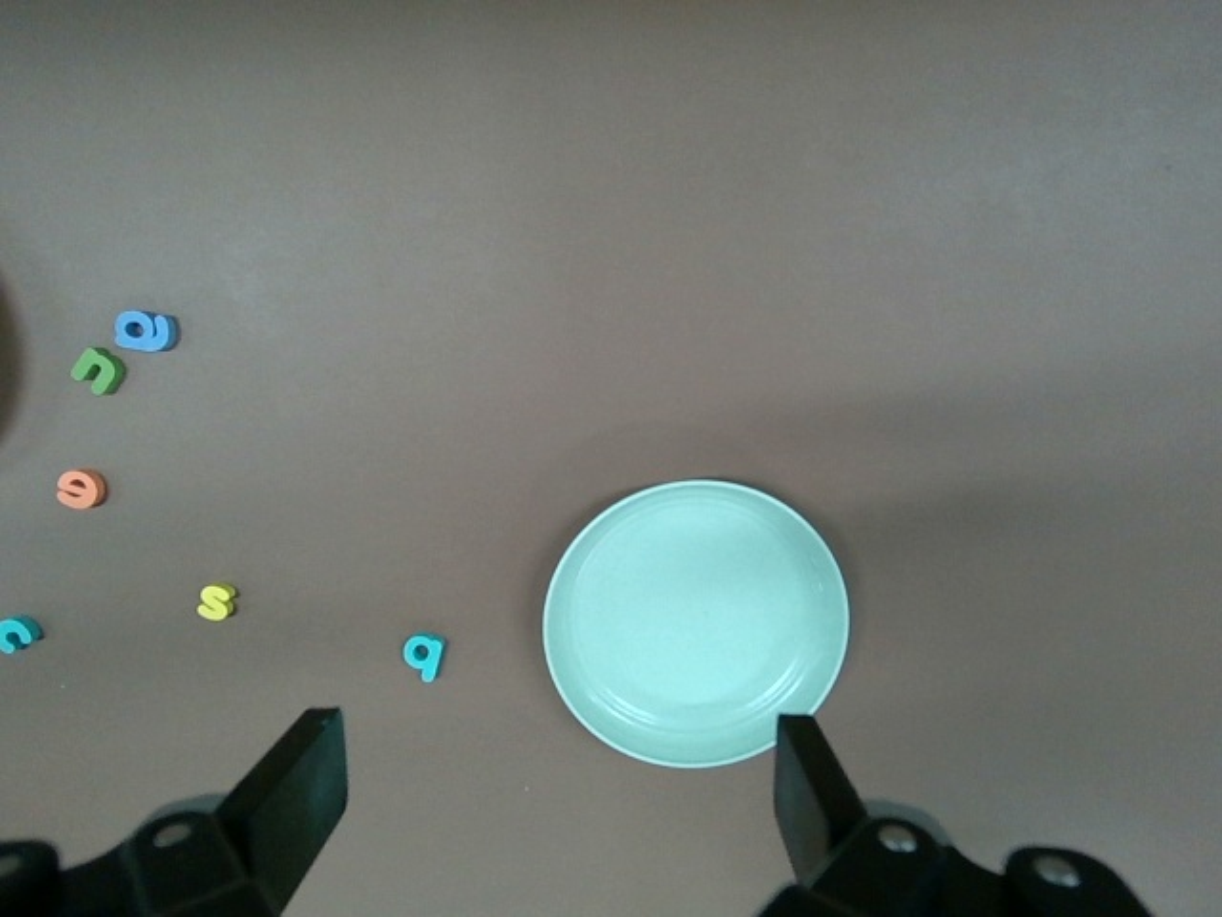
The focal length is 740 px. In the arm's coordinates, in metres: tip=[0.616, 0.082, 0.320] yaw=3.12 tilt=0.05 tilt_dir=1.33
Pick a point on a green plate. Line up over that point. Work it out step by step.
Green plate: at (694, 621)
Spot straight below the gripper: (599, 474)
Gap right in the picture: about 0.062 m
Gap up in the picture: about -0.103 m
Picture right, in the arm's axes = (cos(yaw), sin(yaw)) = (cos(3.12), sin(3.12)) = (-1.000, 0.022)
Picture up, in the arm's axes = (-sin(yaw), cos(yaw)) = (-0.022, -1.000)
Move = gap right * picture right + gap up * picture up = 0.062 * (-1.000, 0.022) + (-0.103) * (-0.022, -1.000) = (-0.060, 0.104) m
Goal = tip + move = (0.616, 0.082) + (-0.060, 0.104) = (0.556, 0.186) m
Length of the move = sqrt((-0.060)^2 + 0.104^2) = 0.120 m
Lined up before the move (within 0.02 m)? 0.120 >= 0.02, so no
